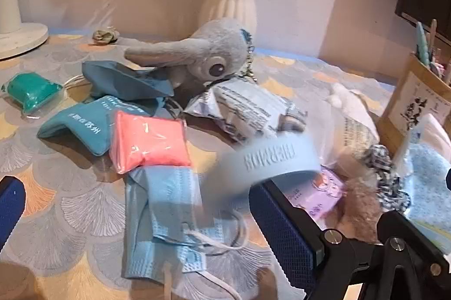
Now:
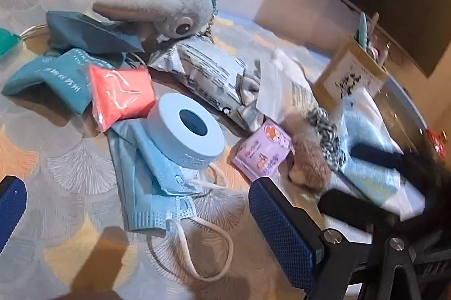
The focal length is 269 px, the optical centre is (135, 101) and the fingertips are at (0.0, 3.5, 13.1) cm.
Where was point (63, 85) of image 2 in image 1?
[83, 128]
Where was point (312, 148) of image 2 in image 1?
[365, 194]
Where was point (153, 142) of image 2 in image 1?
[168, 188]
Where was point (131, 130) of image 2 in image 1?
[144, 176]
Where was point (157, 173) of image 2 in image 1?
[158, 219]
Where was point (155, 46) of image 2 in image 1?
[198, 91]
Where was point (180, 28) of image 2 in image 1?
[213, 70]
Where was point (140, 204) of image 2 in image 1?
[138, 251]
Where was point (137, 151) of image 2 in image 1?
[147, 197]
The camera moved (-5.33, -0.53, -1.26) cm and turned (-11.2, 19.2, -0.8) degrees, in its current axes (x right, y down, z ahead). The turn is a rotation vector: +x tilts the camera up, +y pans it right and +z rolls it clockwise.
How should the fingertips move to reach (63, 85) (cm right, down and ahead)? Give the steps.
Match in image 1: (83, 128)
Lens distortion: small
Without the rotation = (83, 128) rotated by (11.2, -19.2, 0.8) degrees = (-21, 73)
Parallax in x = -21 - 63 = -84 px
Pixels from centre = -21 - 135 = -156 px
Depth = (focal length × move right - pixels from centre × move ahead) / parallax = (269 × (-5.33) - (-156) × (-1.26)) / (-84) = (-1433.77 - 196.56) / (-84) = -1630.33 / (-84) = 19.4 cm
Right of the camera = (x - centre x) × depth / focal length = (63 - 135) × 19.4 / 269 = -5.2 cm
Down from the camera = (y - centre y) × depth / focal length = (85 - 101) × 19.4 / 269 = -1.2 cm
Offset = (right, down, depth) - fingertips = (-5.2, -1.2, 19.4) - (0.0, 3.5, 13.1) = (-5.2, -4.7, 6.3) cm
Between the fingers? no
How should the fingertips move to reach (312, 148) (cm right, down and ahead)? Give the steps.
Match in image 1: (365, 194)
Lens distortion: too large to triangulate
Estimated depth ≈ 22.1 cm
Right of the camera ≈ 17.5 cm
Down from the camera ≈ 4.7 cm
Offset = (right, down, depth) - fingertips = (17.5, 4.7, 22.1) - (0.0, 3.5, 13.1) = (17.5, 1.2, 9.0) cm
Between the fingers? no
